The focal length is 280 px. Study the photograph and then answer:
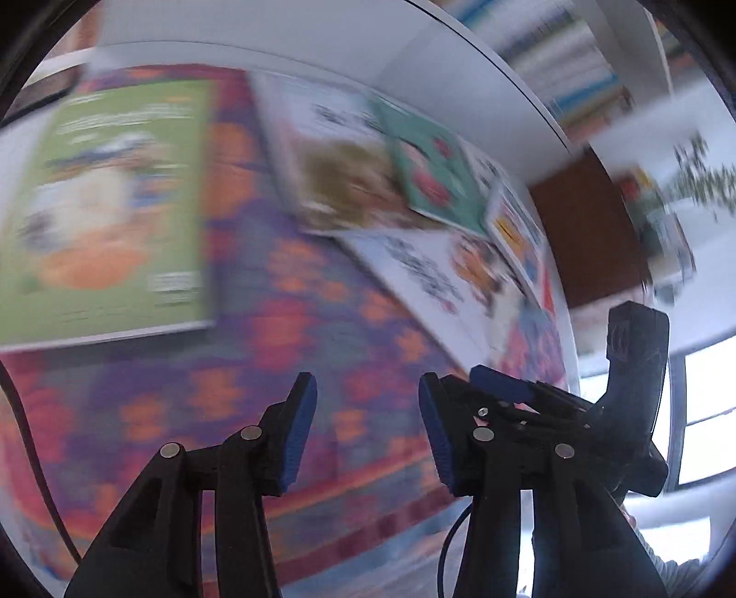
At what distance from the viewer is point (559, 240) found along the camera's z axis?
559 mm

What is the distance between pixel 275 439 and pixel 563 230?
0.734 m

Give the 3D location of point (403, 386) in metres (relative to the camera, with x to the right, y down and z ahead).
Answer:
(0.031, 0.063, 0.218)

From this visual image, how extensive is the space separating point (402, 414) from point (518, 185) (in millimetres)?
631

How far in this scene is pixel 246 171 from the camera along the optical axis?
19.1 centimetres

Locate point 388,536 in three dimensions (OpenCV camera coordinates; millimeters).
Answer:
(19, 182, 171)

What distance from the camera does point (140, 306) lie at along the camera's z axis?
4.96 inches

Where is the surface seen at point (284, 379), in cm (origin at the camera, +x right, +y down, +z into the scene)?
(-5.1, 4.6, 17.1)

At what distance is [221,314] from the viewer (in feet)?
0.520

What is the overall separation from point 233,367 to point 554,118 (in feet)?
2.316

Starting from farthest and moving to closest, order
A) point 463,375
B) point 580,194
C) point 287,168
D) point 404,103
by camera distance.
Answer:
1. point 580,194
2. point 404,103
3. point 463,375
4. point 287,168

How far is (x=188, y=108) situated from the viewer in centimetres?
16.9

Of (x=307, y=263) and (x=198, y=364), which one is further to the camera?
(x=307, y=263)

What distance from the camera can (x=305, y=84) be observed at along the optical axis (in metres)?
0.259

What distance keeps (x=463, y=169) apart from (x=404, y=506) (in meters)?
0.421

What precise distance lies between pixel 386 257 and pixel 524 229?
0.310 m

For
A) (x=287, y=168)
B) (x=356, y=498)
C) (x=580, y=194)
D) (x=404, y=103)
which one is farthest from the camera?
(x=580, y=194)

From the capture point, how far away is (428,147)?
330mm

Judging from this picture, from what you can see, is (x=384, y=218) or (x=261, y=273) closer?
(x=261, y=273)

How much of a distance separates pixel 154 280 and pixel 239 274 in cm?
5.7

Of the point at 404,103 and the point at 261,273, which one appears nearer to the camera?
the point at 261,273

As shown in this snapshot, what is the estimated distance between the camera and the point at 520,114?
0.411 meters

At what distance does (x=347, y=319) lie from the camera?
0.684 feet
